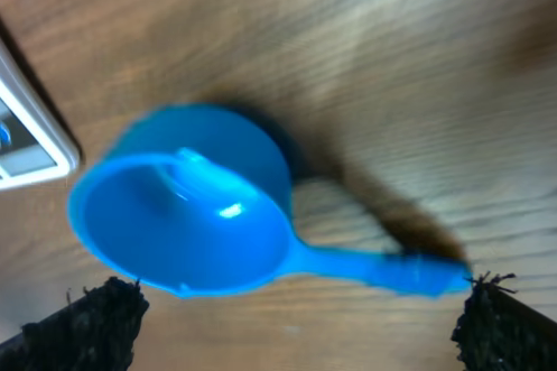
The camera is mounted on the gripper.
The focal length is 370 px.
For alignment with the white scale located at x=14, y=150, is a left correction of the hand required? (yes/no) Answer: yes
lateral delta fingertips to the blue scoop located at x=180, y=214
Reply in plain English. Answer: 6.3 cm left, approximately.
How far is the blue scoop located at x=180, y=214 beyond where the jaws currently end, along the gripper axis? Reply in plain English. Answer: 8.4 cm ahead.
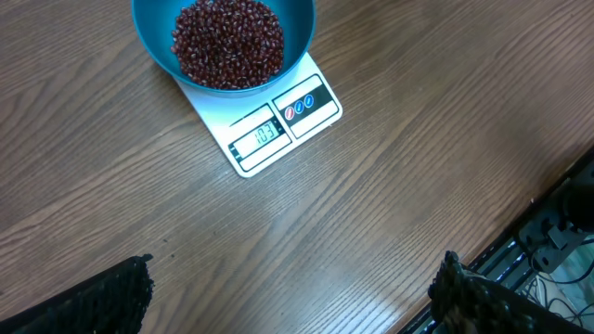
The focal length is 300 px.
For alignment with the white scale located at x=261, y=124, is a left correction of the hand required? (yes/no) Answer: yes
lateral delta fingertips to the blue bowl located at x=155, y=13
Reply in plain English. Answer: 14.2 cm left, approximately.
How far is the white scale located at x=261, y=124 beyond where the jaws currently end, along the gripper axis? Reply in plain English. Answer: 27.2 cm ahead.
